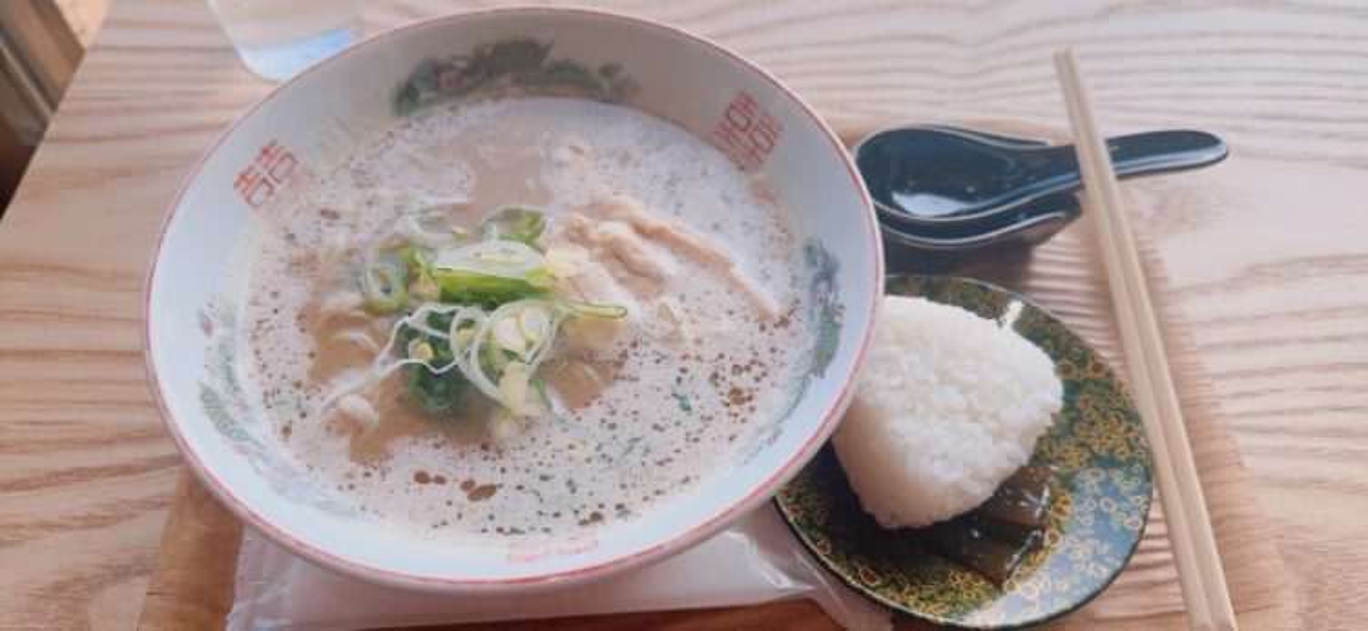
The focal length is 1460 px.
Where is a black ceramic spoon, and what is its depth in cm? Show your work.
Position in the image: (998, 170)
Edge pixels: (867, 181), (1228, 152)
Span in the image = sqrt((1228 - 867)^2 + (181 - 152)^2) = 362 px
Physical span ≈ 13.2 cm
Depth = focal length * physical span / span in the image = 1460 * 13.2 / 362 = 53.2 cm
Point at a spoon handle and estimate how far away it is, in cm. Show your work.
Position in the image: (1164, 152)
Edge pixels: (1111, 155), (1228, 148)
Span in the image = sqrt((1228 - 1111)^2 + (155 - 148)^2) = 117 px
Physical span ≈ 4.0 cm
Depth = focal length * physical span / span in the image = 1460 * 4.0 / 117 = 49.9 cm
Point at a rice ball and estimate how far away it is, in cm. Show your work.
Position in the image: (942, 413)
Edge pixels: (869, 513), (1004, 329)
Span in the image = sqrt((1004 - 869)^2 + (513 - 329)^2) = 228 px
Physical span ≈ 6.9 cm
Depth = focal length * physical span / span in the image = 1460 * 6.9 / 228 = 44.2 cm
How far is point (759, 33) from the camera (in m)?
0.60
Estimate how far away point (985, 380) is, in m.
0.45
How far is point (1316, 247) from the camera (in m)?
0.54
